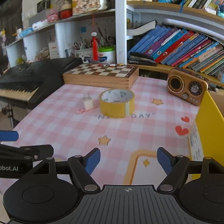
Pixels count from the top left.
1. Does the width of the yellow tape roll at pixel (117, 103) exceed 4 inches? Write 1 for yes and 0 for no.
0
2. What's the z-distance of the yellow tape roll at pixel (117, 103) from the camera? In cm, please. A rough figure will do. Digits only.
29
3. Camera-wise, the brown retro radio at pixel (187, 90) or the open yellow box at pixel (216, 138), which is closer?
open yellow box
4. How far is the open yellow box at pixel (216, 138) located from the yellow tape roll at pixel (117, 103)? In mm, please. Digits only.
216
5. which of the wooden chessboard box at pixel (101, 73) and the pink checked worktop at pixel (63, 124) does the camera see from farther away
wooden chessboard box
